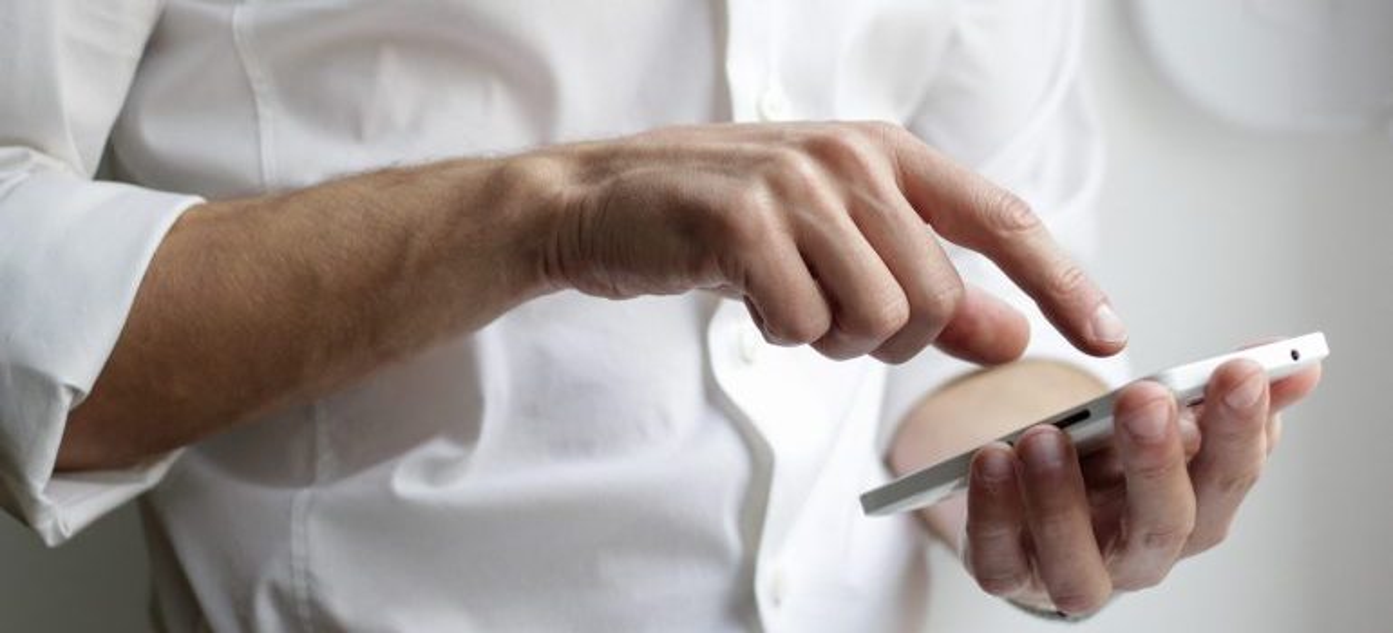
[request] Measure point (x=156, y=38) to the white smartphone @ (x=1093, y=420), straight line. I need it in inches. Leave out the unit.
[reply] 12.9
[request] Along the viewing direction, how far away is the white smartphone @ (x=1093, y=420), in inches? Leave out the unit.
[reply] 30.3
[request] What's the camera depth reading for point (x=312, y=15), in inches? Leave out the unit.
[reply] 33.8
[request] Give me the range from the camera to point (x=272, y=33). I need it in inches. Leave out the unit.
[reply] 34.0
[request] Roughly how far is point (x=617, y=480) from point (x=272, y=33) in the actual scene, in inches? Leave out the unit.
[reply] 7.2
